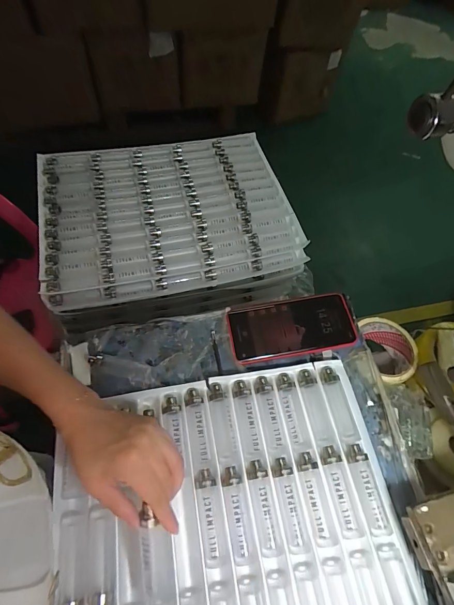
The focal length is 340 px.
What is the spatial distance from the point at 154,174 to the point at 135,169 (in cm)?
4.5

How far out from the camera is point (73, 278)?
22.23 inches

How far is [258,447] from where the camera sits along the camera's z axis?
371 mm

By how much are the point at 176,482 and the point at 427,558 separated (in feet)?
0.76

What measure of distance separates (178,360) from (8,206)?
2.540ft

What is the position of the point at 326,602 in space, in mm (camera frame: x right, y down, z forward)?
(91, 274, 315)

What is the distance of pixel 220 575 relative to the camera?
0.33m

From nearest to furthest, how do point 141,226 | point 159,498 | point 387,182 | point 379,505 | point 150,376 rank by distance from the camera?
point 159,498
point 379,505
point 150,376
point 141,226
point 387,182

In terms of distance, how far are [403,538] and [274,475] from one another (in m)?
0.14

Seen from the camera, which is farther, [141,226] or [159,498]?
[141,226]

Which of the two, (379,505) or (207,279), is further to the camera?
(207,279)

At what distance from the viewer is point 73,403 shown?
32.7 centimetres

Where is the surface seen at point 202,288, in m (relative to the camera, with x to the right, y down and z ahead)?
(-0.044, -0.026, 0.629)

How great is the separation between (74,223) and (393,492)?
2.044 feet

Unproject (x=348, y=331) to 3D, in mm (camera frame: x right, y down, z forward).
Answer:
(157, 38, 443)

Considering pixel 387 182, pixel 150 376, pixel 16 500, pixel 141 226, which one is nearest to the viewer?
pixel 16 500

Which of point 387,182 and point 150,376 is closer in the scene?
point 150,376

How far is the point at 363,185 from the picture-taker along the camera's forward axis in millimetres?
1479

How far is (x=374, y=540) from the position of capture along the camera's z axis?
0.34m

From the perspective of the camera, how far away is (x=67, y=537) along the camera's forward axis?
0.35 m

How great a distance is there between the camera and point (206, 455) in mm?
369

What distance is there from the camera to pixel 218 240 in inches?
24.74

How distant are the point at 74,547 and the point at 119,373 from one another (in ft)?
0.60
